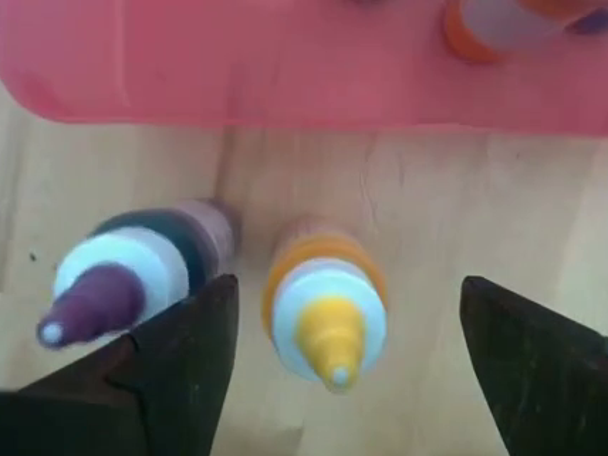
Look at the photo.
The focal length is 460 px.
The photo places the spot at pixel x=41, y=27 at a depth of 13.5 centimeters.
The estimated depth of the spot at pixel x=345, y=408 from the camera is 20.6 centimeters.
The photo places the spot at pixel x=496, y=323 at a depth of 8.8 centimeters.
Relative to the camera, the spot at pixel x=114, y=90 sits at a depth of 18.7 centimeters.
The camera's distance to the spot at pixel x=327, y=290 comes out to 10.1 centimeters.
